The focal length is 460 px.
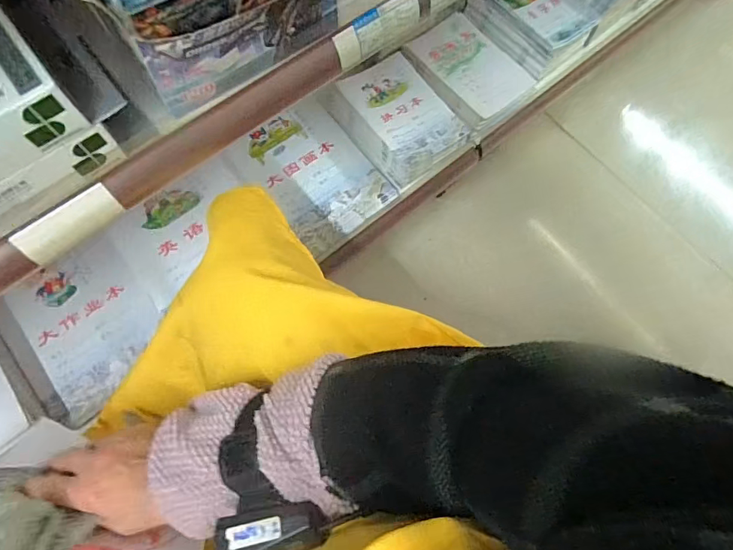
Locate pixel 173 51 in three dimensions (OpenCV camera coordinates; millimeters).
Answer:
(-143, -165, 338)

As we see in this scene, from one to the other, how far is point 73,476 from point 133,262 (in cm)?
33.7

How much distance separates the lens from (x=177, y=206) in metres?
0.648

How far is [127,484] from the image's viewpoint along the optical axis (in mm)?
356

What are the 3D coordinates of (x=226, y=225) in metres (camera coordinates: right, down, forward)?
(-0.137, -0.049, 0.449)

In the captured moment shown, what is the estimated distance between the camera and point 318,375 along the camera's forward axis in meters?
0.319

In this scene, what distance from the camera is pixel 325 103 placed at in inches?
30.11

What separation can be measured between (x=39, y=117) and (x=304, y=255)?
0.250 meters

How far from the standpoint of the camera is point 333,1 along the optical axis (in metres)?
0.411

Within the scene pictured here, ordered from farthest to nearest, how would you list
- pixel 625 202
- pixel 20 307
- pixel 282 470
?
pixel 625 202 → pixel 20 307 → pixel 282 470

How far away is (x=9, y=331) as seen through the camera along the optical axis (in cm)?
61.9

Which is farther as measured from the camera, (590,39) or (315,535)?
(590,39)

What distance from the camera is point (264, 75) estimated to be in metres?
0.420

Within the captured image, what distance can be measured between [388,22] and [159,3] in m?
0.241

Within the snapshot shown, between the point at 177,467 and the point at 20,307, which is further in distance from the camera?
the point at 20,307

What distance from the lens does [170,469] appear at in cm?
33.4

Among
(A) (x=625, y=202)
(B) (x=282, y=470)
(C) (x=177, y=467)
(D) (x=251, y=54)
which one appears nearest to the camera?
(B) (x=282, y=470)

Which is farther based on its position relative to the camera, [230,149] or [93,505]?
[230,149]

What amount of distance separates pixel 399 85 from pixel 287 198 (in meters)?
0.261

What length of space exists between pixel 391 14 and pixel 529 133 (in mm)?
691

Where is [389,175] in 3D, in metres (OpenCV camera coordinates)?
(0.036, -0.157, 0.722)

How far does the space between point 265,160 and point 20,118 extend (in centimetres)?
43.4

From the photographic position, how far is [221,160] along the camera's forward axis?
0.690m
